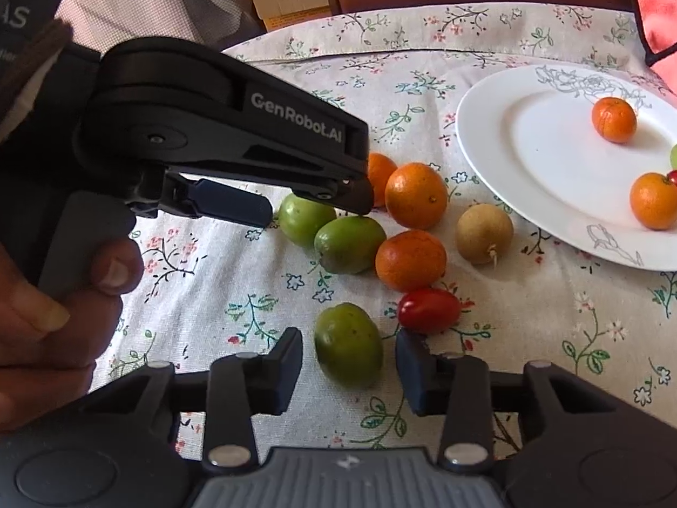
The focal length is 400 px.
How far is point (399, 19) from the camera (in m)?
0.342
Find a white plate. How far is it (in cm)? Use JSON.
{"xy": [528, 137], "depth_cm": 23.6}
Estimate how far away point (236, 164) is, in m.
0.120
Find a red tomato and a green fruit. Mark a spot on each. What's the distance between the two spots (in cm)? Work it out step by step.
Red tomato: pixel (428, 310), depth ~ 16.4 cm
Green fruit: pixel (347, 341), depth ~ 15.3 cm
Offset across the image ~ 3.5 cm
Depth offset = 16.4 - 15.3 = 1.1 cm
Total distance = sqrt(offset across the image**2 + depth offset**2) = sqrt(3.5**2 + 1.1**2) = 3.7 cm
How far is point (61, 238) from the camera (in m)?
0.094
